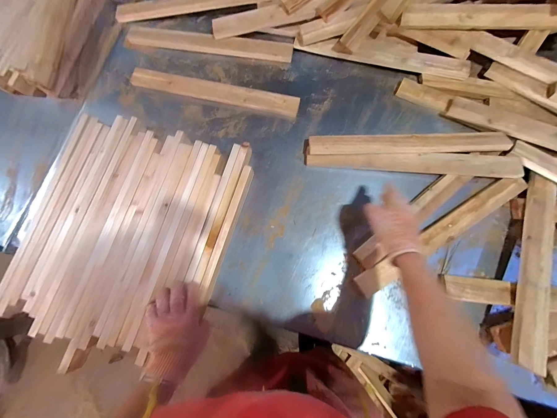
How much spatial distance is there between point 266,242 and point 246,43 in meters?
0.593

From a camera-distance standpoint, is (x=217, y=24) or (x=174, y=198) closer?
(x=174, y=198)

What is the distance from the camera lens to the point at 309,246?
591mm

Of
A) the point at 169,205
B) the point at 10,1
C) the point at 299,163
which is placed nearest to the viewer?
the point at 169,205

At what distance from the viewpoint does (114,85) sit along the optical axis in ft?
2.288

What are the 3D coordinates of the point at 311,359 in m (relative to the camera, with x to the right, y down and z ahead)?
(0.090, 0.413, 0.657)

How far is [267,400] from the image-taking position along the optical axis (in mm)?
239

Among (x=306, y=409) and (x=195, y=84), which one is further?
(x=195, y=84)

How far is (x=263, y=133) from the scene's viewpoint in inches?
26.09

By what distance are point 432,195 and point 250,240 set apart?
0.472m

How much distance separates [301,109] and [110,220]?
1.862ft

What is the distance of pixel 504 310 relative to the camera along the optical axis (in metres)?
0.547

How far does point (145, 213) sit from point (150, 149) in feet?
0.552

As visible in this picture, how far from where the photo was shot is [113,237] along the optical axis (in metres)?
0.560

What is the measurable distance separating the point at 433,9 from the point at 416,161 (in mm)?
417

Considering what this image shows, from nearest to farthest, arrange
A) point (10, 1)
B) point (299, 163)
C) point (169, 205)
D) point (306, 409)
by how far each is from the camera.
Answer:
point (306, 409) → point (169, 205) → point (299, 163) → point (10, 1)

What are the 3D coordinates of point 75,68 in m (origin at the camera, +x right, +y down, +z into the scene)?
(-0.620, -0.429, 0.732)

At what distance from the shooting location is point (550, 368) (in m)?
0.537

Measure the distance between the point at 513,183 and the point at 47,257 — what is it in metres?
1.156

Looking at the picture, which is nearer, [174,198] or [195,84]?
[174,198]

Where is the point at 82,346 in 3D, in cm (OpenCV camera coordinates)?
(-41.9, 29.3, 51.2)

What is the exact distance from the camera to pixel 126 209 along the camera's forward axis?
0.571 m

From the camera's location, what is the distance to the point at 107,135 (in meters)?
0.625
